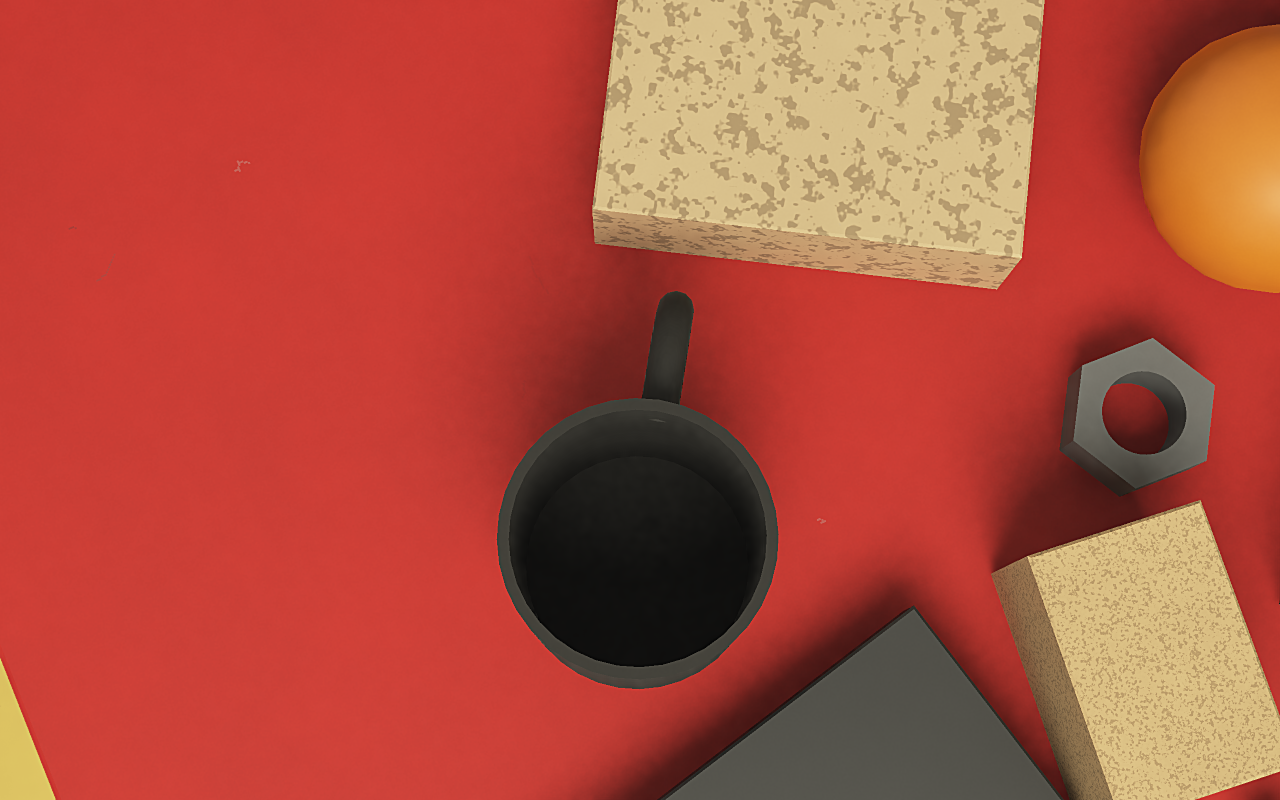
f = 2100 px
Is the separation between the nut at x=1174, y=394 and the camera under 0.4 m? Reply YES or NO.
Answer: NO
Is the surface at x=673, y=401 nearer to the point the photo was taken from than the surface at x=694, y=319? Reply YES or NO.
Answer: YES
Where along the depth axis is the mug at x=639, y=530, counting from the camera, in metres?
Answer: around 0.614 m
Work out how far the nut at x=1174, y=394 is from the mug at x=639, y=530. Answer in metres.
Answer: around 0.161 m
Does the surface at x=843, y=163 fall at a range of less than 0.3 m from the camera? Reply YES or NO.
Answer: NO
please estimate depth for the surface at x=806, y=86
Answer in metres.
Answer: around 0.597 m
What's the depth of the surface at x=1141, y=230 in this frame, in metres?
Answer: around 0.634 m
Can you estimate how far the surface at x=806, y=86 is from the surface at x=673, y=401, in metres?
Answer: around 0.110 m
